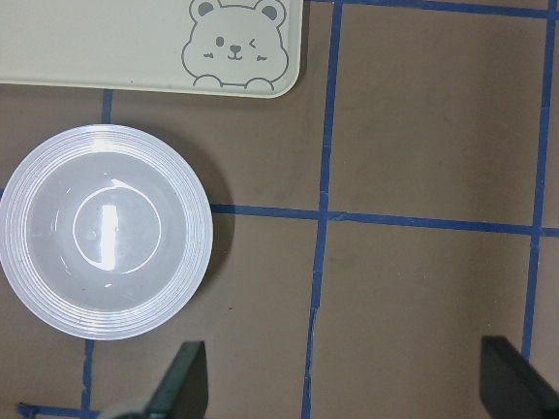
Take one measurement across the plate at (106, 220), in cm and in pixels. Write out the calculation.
Real size ≈ 22.0 cm
Edges: (104, 125), (104, 338)
Size in the image = 338 - 125 = 213 px
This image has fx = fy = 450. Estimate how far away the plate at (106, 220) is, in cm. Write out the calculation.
Depth = focal length * real size / size in the image = 450 * 22.0 / 213 = 46.5 cm
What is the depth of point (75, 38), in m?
0.49
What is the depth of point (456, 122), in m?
0.50
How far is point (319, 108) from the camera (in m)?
0.49
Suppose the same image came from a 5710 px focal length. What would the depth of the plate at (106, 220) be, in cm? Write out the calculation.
Depth = focal length * real size / size in the image = 5710 * 22.0 / 213 = 589.8 cm
